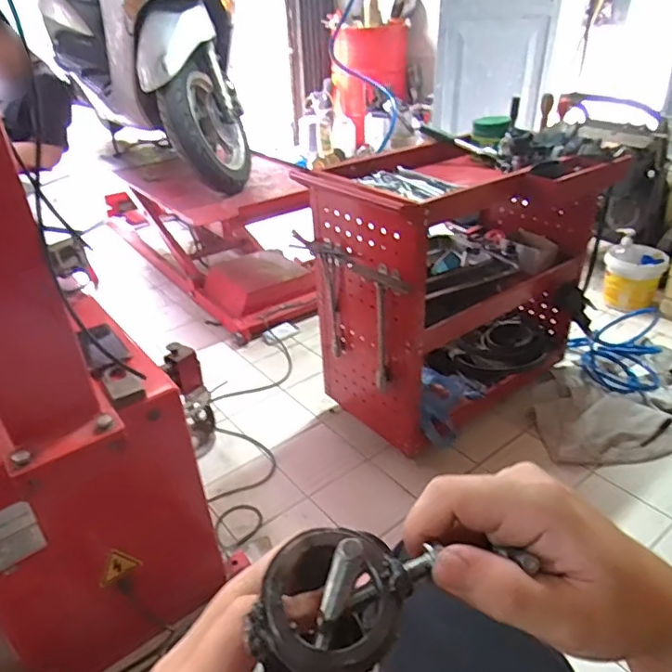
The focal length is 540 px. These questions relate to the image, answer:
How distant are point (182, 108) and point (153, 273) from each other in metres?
1.138

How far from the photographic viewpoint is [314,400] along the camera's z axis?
170.9 centimetres

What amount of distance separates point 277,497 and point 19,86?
2040 millimetres

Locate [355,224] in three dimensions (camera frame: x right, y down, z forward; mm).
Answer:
(44, -248, 1198)

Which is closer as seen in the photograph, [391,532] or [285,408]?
[391,532]

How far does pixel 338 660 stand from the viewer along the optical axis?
0.174 metres

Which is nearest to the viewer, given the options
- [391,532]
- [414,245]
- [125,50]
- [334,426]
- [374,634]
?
[374,634]

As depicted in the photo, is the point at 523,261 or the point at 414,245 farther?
the point at 523,261

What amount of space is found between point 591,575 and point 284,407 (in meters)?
1.530

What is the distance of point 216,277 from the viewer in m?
2.264

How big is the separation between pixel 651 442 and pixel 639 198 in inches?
43.88

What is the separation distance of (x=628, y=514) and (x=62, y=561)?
4.353 ft

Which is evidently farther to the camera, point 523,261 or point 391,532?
point 523,261

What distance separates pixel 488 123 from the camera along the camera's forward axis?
1.469 metres

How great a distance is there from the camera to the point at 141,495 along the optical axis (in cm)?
117.6

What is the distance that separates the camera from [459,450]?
1478mm

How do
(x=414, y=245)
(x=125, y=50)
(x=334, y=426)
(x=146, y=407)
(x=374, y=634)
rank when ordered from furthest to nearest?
(x=125, y=50), (x=334, y=426), (x=414, y=245), (x=146, y=407), (x=374, y=634)

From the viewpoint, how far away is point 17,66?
2212mm

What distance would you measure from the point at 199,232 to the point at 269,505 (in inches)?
68.47

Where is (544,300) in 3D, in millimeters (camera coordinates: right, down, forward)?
(661, -113, 1713)

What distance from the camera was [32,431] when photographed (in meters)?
0.732

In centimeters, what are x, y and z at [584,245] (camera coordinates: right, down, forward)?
(71.0, -25.9, 154.5)

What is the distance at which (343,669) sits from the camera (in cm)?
17.3
